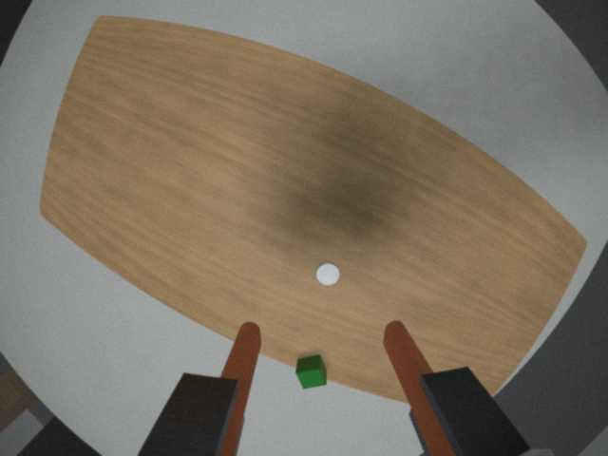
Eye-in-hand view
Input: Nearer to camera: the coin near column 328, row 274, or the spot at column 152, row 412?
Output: coin near column 328, row 274
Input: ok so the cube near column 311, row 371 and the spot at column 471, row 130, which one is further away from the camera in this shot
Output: cube near column 311, row 371
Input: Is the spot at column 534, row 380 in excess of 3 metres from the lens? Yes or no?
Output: no
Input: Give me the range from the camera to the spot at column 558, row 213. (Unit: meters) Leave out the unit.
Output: 0.215
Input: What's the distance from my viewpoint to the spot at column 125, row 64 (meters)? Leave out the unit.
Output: 0.219
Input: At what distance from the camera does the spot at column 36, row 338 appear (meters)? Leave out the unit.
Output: 0.325
